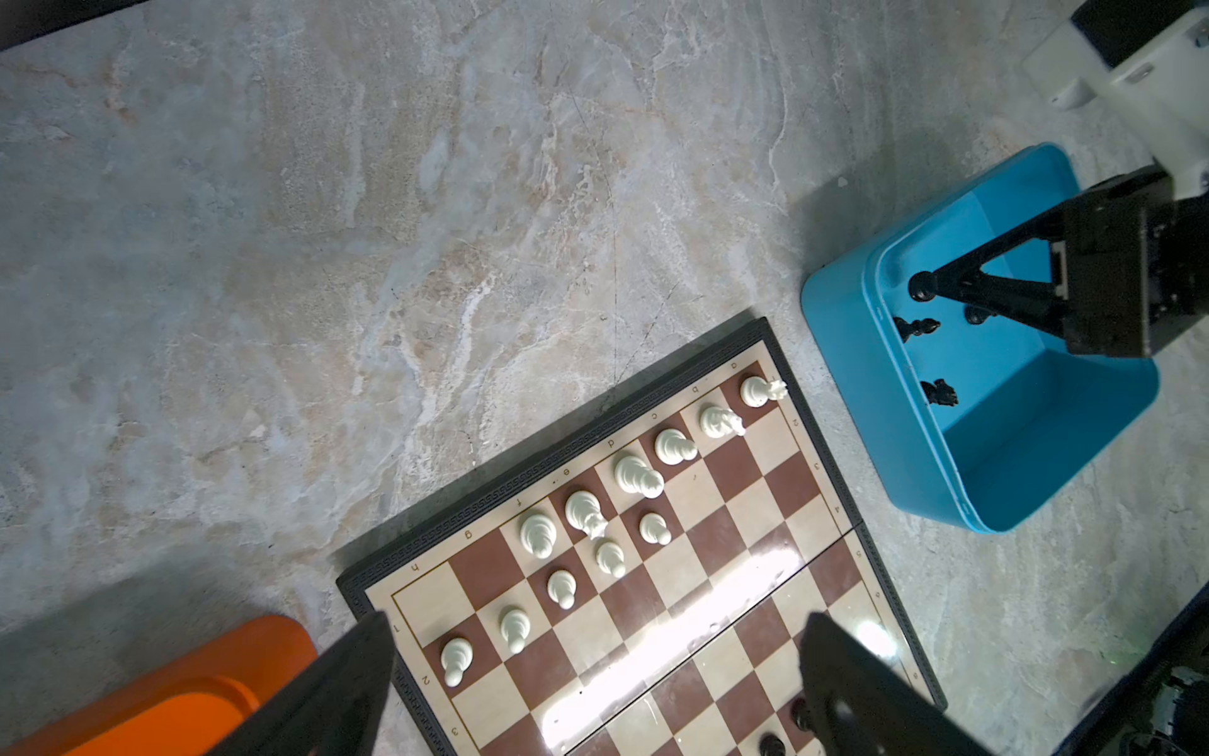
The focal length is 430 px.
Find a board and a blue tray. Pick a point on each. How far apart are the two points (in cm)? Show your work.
Board: at (661, 668), depth ≈ 25.4 cm
Blue tray: at (971, 463), depth ≈ 32.5 cm
Difference across the image ≈ 26.9 cm
Depth difference = 32.5 − 25.4 = 7.1 cm
Distance = √(difference across the image² + depth difference²) = √(26.9² + 7.1²) = 27.8 cm
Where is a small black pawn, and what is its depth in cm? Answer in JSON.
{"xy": [942, 395], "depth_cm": 29.0}
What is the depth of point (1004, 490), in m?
0.290
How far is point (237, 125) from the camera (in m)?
0.230
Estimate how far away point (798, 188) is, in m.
0.303
